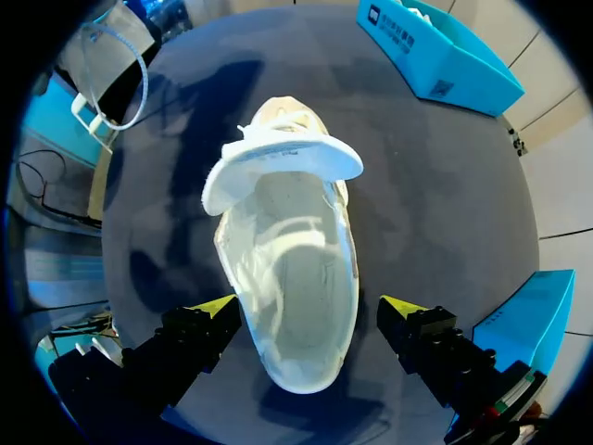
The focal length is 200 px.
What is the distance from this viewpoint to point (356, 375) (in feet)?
0.654

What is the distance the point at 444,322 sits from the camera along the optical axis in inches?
2.43

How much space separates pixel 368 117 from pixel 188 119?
0.959 ft

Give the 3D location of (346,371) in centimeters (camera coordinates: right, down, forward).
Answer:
(4.7, 18.6, 20.1)

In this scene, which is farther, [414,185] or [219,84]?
[219,84]

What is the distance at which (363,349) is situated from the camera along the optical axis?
20.5 cm

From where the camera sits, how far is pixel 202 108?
0.814ft

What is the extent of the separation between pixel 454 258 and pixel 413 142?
7.08 inches

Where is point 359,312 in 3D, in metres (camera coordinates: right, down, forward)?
(0.059, 0.101, 0.212)

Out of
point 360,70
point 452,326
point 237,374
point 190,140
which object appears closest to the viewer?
point 452,326

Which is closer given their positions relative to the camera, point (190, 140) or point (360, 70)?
point (190, 140)

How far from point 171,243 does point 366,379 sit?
32.5cm

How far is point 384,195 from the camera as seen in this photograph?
0.756 ft

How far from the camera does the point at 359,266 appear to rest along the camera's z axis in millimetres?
219

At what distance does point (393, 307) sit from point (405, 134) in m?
0.257

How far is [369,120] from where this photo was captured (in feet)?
0.804

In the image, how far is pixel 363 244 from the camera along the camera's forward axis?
0.222 m

